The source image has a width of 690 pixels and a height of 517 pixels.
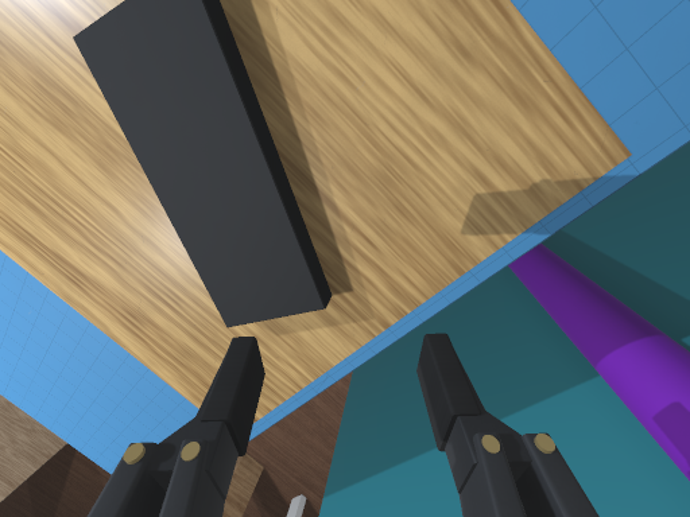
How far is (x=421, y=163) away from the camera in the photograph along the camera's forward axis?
0.614 feet

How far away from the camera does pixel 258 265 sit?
0.706 ft

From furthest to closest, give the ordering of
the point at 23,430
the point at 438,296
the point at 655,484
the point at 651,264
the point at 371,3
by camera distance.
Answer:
the point at 23,430, the point at 651,264, the point at 655,484, the point at 438,296, the point at 371,3

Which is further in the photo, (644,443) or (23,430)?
(23,430)

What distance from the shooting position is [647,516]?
0.28 metres

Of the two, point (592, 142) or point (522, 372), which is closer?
point (592, 142)

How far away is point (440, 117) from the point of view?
6.90 inches

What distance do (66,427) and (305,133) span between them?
555mm

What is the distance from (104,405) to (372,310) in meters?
0.40

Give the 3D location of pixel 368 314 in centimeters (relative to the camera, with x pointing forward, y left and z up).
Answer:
(23.9, -2.0, -4.8)

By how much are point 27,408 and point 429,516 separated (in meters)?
0.63

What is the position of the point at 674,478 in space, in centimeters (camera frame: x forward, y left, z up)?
(28.8, -33.7, -22.6)

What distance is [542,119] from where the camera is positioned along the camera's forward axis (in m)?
0.17

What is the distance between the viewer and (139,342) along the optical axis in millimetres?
311

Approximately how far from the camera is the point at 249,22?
17.6 centimetres

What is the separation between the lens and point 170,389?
33.2 cm

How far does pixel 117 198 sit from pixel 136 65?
0.12 meters

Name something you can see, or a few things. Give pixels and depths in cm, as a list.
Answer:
- box (208, 154): 19.0 cm
